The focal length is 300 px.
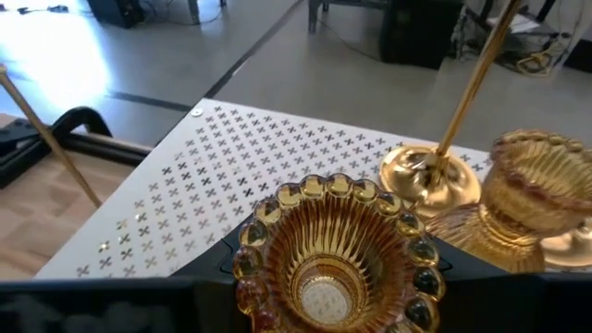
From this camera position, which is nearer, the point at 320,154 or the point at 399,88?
the point at 320,154

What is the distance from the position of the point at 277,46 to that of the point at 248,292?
2718mm

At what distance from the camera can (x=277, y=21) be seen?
2.946m

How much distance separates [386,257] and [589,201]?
0.066 m

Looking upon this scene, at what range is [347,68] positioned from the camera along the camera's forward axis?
230.5cm

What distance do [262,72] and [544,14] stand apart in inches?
100.82

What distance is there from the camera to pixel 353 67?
7.601 ft

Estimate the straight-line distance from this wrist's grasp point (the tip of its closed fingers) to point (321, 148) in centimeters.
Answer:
13.0

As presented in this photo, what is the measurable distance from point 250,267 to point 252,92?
6.858 ft

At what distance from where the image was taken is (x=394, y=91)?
2.095 meters

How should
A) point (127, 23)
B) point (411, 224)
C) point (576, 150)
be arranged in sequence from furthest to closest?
1. point (127, 23)
2. point (576, 150)
3. point (411, 224)

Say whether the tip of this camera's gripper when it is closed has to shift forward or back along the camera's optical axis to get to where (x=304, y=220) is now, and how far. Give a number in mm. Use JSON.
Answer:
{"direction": "back", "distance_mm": 32}

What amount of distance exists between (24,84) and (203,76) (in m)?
1.277

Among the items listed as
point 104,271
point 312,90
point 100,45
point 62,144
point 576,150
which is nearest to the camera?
point 576,150

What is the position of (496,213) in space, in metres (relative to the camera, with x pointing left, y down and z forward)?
(-0.076, 0.018, 0.113)

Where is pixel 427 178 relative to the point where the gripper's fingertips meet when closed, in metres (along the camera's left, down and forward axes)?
(-0.075, -0.011, 0.084)

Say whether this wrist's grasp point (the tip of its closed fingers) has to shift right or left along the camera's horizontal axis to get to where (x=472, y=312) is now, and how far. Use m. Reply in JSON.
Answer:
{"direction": "right", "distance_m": 0.018}

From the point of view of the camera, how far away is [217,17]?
9.922ft

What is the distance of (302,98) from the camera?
2.025 m

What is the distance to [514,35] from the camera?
8.254 ft

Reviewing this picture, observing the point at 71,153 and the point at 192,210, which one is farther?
the point at 71,153

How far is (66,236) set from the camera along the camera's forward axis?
0.333 meters

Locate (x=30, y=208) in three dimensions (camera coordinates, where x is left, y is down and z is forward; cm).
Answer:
(32.1, 5.1, 36.1)

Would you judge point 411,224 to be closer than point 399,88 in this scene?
Yes

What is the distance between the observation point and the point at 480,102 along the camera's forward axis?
6.618 ft

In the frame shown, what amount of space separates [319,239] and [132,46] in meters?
3.045

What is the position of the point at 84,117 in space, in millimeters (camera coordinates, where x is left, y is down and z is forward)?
(311, -73, 442)
